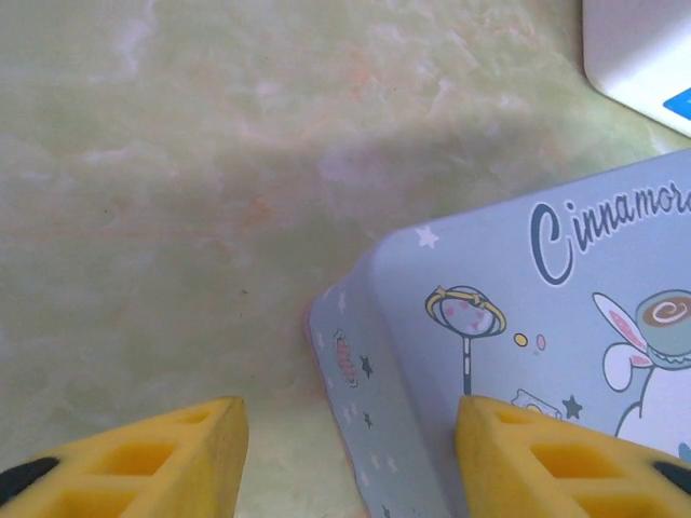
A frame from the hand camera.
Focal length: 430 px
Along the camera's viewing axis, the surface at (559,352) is 11 cm out.
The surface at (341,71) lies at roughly 20 cm from the camera.
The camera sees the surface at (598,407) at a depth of 11 cm.
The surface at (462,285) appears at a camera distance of 10 cm.
